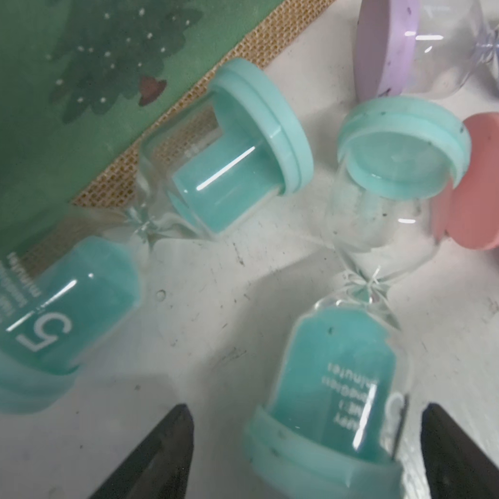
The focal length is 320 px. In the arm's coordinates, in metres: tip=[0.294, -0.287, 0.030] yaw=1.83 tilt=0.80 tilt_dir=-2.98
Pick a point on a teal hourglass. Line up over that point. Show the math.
Teal hourglass: at (37, 321)
Spot straight below the gripper: (282, 406)
Error right in the image ≈ -0.060 m
Error up in the image ≈ 0.021 m
Image right, in the arm's axes = (cos(yaw), sin(yaw)) = (cos(1.83), sin(1.83)) = (-0.256, 0.967)
Image up, in the arm's axes = (-sin(yaw), cos(yaw)) = (-0.967, -0.256)
Move = error right × image right + error up × image up = -0.060 × (-0.256, 0.967) + 0.021 × (-0.967, -0.256) = (-0.005, -0.063) m
Goal = tip + move = (0.294, -0.287) + (-0.005, -0.063) = (0.289, -0.350) m
Length of the move = √((-0.005)² + (-0.063)²) = 0.063 m
Lined up before the move (within 0.02 m)? 0.063 ≥ 0.02, so no
